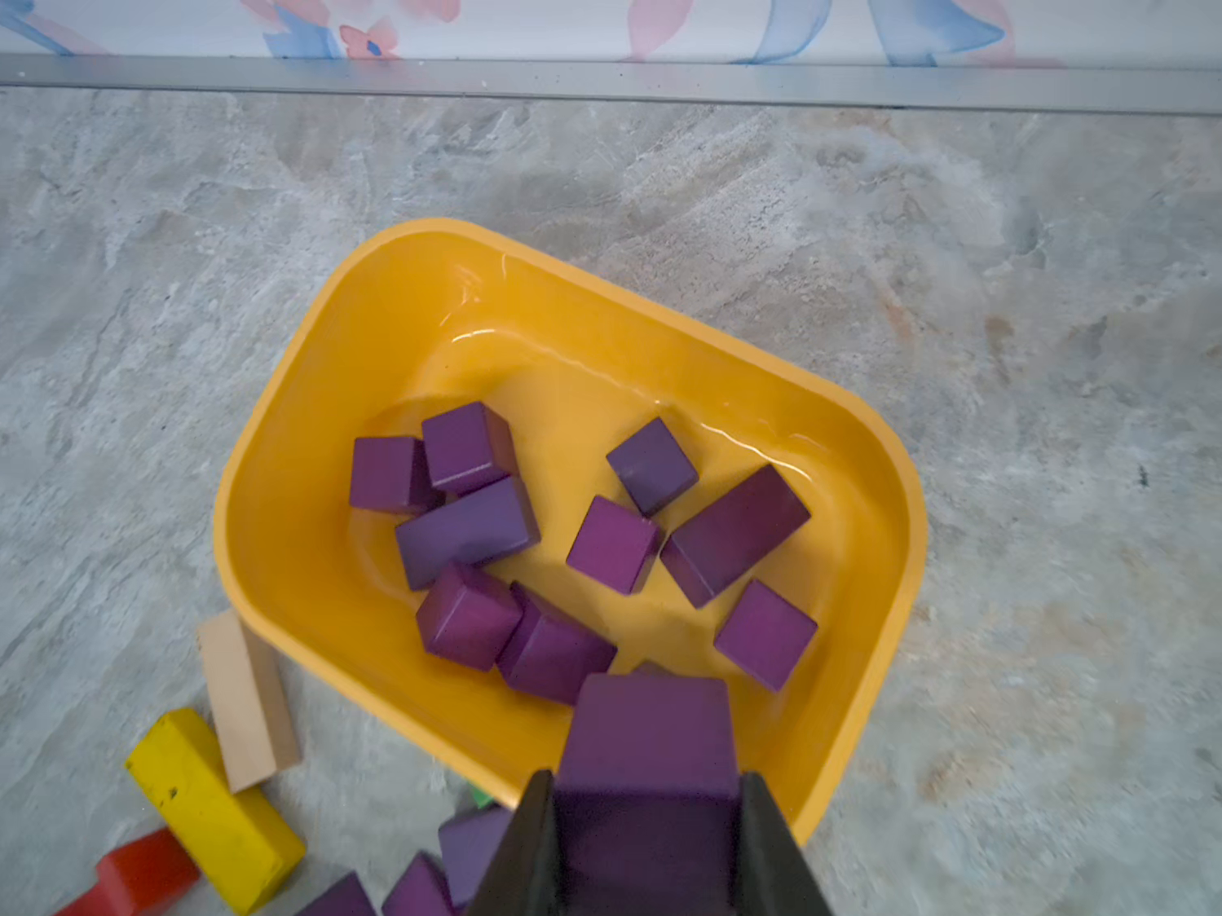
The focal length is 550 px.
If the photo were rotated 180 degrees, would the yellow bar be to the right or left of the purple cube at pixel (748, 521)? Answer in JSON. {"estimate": "right"}
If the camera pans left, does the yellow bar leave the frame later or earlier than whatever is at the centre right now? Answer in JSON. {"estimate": "later"}
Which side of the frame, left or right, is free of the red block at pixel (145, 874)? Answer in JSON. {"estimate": "right"}
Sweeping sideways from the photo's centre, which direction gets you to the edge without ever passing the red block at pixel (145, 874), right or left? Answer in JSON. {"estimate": "right"}
